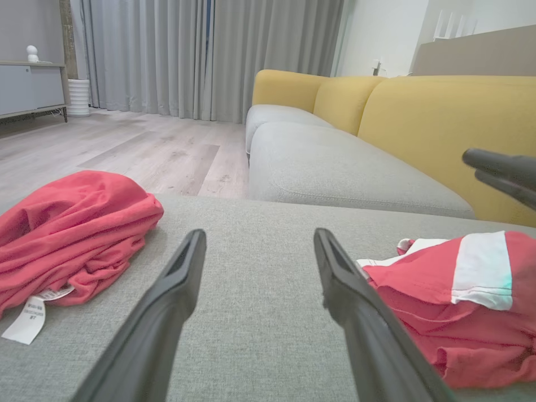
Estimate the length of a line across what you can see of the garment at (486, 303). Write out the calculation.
True size ≈ 12.6 cm
Endpoints: (482, 234), (491, 386)
Size in pixels = √((491 − 482)² + (386 − 234)²) = 152 px
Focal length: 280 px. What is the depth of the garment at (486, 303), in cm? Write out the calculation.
Distance from the camera = focal length × true size / size in pixels = 280 × 12.6 / 152 = 23.2 cm
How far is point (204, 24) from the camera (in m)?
3.152
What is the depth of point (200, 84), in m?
3.434
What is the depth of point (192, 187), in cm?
147.8
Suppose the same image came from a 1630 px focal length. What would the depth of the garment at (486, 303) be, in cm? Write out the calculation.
Distance from the camera = focal length × true size / size in pixels = 1630 × 12.6 / 152 = 135.1 cm
